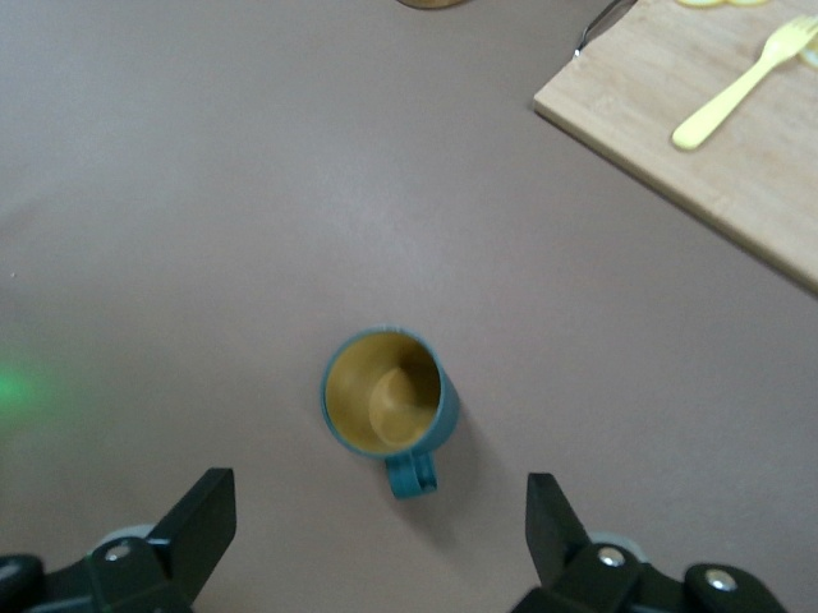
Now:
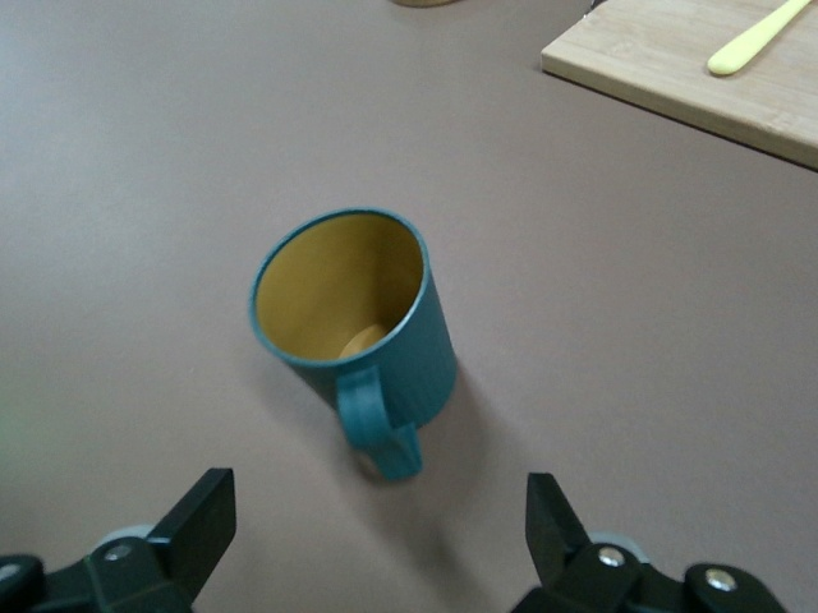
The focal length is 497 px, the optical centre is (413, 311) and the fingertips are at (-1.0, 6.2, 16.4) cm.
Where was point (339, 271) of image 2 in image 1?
[372, 353]
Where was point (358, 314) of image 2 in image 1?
[385, 366]
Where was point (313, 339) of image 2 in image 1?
[355, 398]
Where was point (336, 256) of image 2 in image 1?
[371, 347]
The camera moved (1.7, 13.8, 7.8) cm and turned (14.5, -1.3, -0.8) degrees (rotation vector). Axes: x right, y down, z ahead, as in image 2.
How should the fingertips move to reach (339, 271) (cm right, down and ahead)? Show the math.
Same point in image 1: (372, 353)
Lens distortion: small
Corrected for the turn = (372, 353) rotated by (-14.5, 1.3, 0.8) degrees = (380, 485)
Disparity in y = 485 - 271 = 214 px
Pixels from centre = 485 - 311 = 174 px
Depth = (focal length * move down - pixels from centre * move ahead) / disparity = (497 * 13.8 - 174 * 7.8) / 214 = (6858.6 - 1357.2) / 214 = 5501.4 / 214 = 25.7 cm
Right of the camera = (x - centre x) * depth / focal length = (339 - 413) * 25.7 / 497 = -3.8 cm
Down from the camera = (y - centre y) * depth / focal length = (271 - 311) * 25.7 / 497 = -2.1 cm
Offset = (right, down, depth) - fingertips = (-3.8, -2.1, 25.7) - (-1.0, 6.2, 16.4) = (-2.8, -8.3, 9.3) cm
Between the fingers? no
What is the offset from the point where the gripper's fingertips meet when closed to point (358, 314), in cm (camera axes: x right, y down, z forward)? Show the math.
Same point in image 1: (385, 366)
Lens distortion: small
Corrected for the turn = (385, 366) rotated by (-14.5, 1.3, 0.8) degrees = (393, 499)
Disparity in y = 499 - 314 = 185 px
Pixels from centre = 499 - 311 = 188 px
Depth = (focal length * move down - pixels from centre * move ahead) / disparity = (497 * 13.8 - 188 * 7.8) / 185 = (6858.6 - 1466.4) / 185 = 5392.2 / 185 = 29.1 cm
Right of the camera = (x - centre x) * depth / focal length = (358 - 413) * 29.1 / 497 = -3.2 cm
Down from the camera = (y - centre y) * depth / focal length = (314 - 311) * 29.1 / 497 = 0.2 cm
Offset = (right, down, depth) - fingertips = (-3.2, 0.2, 29.1) - (-1.0, 6.2, 16.4) = (-2.2, -6.0, 12.7) cm
Between the fingers? no
